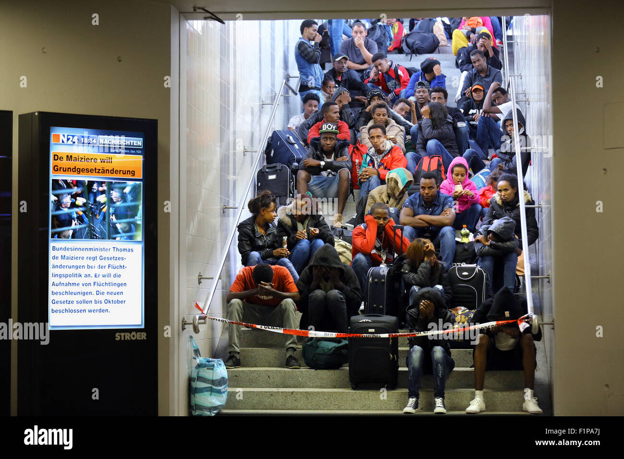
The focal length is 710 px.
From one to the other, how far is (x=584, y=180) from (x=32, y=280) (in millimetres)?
3983

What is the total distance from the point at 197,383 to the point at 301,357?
1.09m

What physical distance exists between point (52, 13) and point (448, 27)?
26.0ft

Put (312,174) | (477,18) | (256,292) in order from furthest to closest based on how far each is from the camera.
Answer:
(477,18) → (312,174) → (256,292)

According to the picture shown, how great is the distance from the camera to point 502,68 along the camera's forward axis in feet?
32.7

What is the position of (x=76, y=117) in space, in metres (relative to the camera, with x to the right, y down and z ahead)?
(-1.63, -0.78, 4.92)

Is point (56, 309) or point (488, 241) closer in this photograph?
point (56, 309)

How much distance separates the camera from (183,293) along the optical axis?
558cm

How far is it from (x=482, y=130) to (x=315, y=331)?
4.00 metres

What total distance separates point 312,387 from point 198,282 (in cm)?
132

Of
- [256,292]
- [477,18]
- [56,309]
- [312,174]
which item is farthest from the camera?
[477,18]

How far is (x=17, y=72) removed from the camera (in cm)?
508

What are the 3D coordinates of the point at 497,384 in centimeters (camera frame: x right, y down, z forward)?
(151, 126, 580)

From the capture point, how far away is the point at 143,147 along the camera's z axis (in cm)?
513

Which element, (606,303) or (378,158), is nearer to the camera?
(606,303)

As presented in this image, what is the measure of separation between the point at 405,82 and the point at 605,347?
6139 millimetres

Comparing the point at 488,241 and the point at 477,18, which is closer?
the point at 488,241

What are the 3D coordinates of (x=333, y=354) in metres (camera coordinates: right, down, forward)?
(0.18, 1.05, 6.01)

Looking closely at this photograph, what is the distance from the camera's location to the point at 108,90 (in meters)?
5.25

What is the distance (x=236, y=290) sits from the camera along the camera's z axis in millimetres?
6535

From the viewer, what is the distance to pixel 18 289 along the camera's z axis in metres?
4.84

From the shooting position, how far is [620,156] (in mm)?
5207

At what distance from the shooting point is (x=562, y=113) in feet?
17.4
